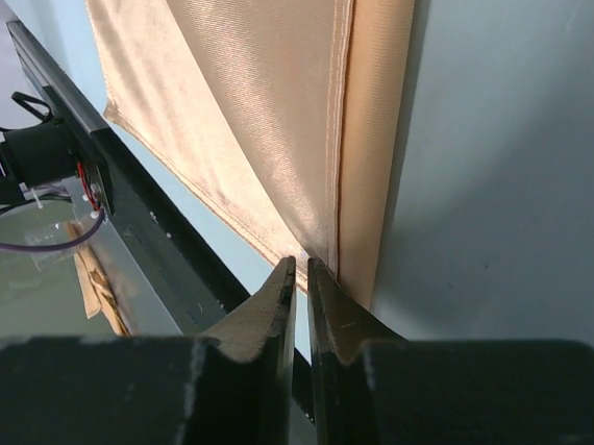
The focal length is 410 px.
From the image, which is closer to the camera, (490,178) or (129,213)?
(490,178)

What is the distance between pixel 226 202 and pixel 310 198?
7.2cm

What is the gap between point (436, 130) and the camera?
9.1 centimetres

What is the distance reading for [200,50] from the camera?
16.1cm

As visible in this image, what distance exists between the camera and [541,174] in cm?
7.6

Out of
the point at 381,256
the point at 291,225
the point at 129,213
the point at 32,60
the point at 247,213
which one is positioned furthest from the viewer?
the point at 32,60

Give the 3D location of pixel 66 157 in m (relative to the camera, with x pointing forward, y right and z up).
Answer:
(0.440, -0.249, 0.070)

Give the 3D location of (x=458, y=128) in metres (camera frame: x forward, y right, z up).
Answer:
(0.086, 0.035, 0.020)

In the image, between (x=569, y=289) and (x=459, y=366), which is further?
(x=569, y=289)

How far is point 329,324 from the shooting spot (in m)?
0.086

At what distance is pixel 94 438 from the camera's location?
0.030m

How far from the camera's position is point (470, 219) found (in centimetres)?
9.2

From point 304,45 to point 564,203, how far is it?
7.5 centimetres

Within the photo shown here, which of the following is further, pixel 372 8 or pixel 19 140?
pixel 19 140

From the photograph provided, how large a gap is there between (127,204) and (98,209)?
132mm

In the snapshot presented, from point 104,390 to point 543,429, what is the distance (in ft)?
0.111

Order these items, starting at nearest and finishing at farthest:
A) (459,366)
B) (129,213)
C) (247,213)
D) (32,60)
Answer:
(459,366) < (247,213) < (129,213) < (32,60)

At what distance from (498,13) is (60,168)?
1.542 feet

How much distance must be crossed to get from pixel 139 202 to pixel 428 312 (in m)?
0.288

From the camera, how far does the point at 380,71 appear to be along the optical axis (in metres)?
0.092

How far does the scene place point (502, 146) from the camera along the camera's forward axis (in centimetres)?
8.0

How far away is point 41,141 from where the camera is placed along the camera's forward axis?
1.397ft

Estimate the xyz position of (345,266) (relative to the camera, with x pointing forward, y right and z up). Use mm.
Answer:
(134, 16, -14)
